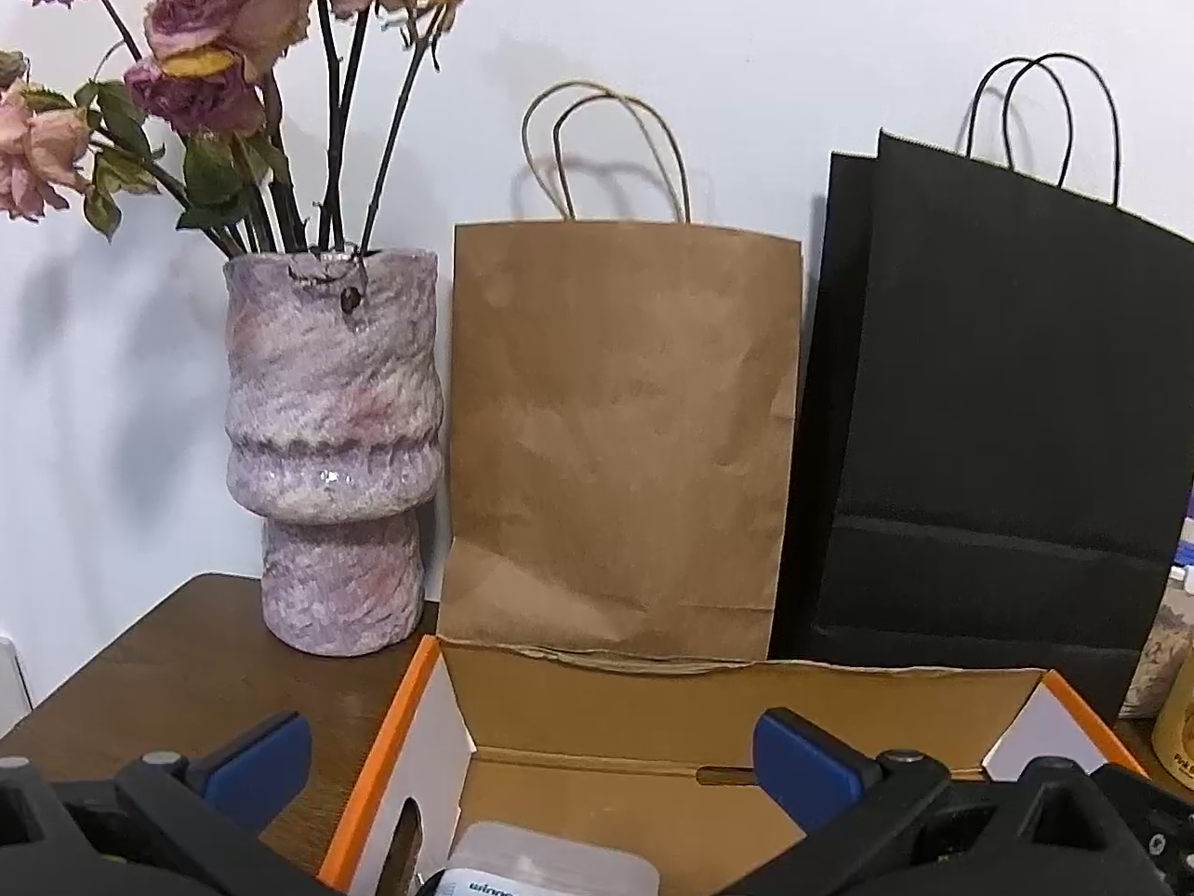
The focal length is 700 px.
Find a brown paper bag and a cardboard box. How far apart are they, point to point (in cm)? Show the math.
Brown paper bag: at (622, 369), depth ~ 38.6 cm
Cardboard box: at (638, 760), depth ~ 34.1 cm
Offset across the image ~ 21.0 cm
Depth offset = 38.6 - 34.1 = 4.5 cm
Total distance = sqrt(offset across the image**2 + depth offset**2) = sqrt(21.0**2 + 4.5**2) = 21.5 cm
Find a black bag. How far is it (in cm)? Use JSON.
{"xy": [1004, 399], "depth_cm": 30.5}
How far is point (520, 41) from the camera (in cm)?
37.2
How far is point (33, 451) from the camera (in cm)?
55.6
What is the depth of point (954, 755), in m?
0.33
